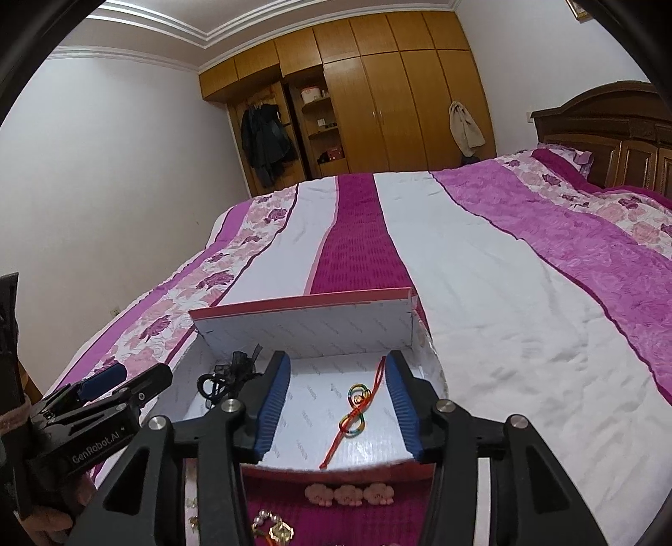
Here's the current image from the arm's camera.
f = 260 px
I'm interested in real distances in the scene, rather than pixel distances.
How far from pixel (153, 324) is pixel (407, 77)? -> approximately 2748 mm
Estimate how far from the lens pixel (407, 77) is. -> approximately 1934 mm
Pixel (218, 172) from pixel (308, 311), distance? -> approximately 2883 mm
